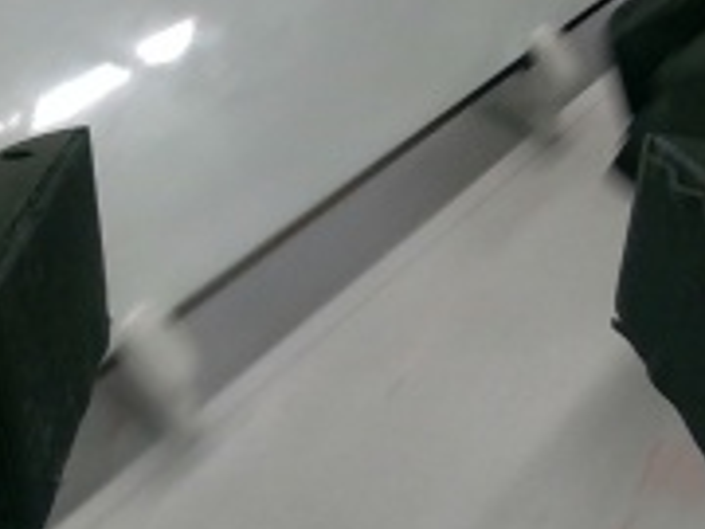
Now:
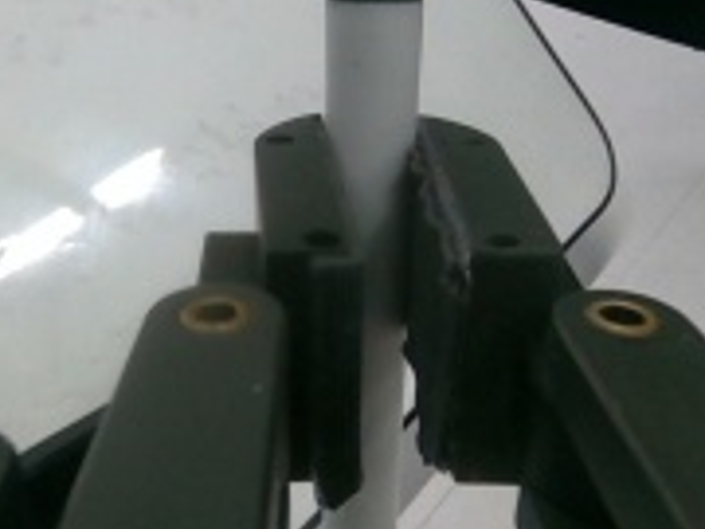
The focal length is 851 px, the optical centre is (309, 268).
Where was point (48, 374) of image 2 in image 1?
[55, 12]
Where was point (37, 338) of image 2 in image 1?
out of view
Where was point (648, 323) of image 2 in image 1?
on the gripper
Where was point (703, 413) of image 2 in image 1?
on the gripper
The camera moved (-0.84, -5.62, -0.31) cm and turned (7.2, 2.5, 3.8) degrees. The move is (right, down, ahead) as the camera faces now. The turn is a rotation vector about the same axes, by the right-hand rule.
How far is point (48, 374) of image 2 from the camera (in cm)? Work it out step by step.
Match in image 1: (55, 12)
Lens distortion: small
Without the rotation = (55, 12) rotated by (-7.2, -2.5, -3.8) degrees = (9, 140)
Shift in y = 140 − 374 = -234 px
Pixels from centre = 140 − 268 = -128 px
Depth = (focal length × move down − pixels from centre × move ahead) / shift = (851 × (-5.62) − (-128) × (-0.31)) / (-234) = (-4782.62 − 39.68) / (-234) = -4822.3 / (-234) = 20.6 cm
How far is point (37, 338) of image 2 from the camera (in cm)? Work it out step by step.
Match in image 1: out of view, so can't triangulate
Estimated depth ≈ 20.6 cm
